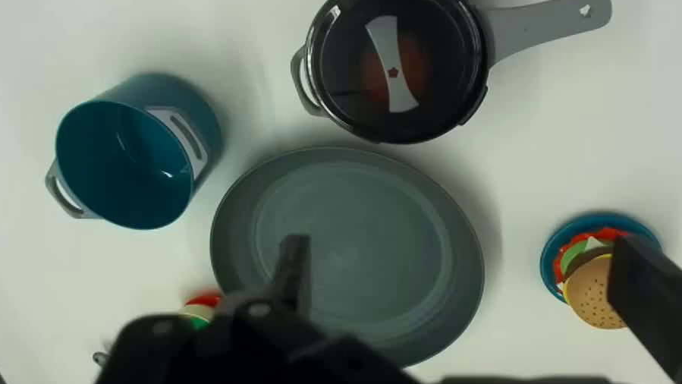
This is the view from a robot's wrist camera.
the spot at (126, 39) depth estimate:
47 centimetres
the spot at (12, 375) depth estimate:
75 centimetres
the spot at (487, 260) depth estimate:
52 centimetres
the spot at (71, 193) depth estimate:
46 centimetres
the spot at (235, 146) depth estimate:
51 centimetres
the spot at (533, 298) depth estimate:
53 centimetres
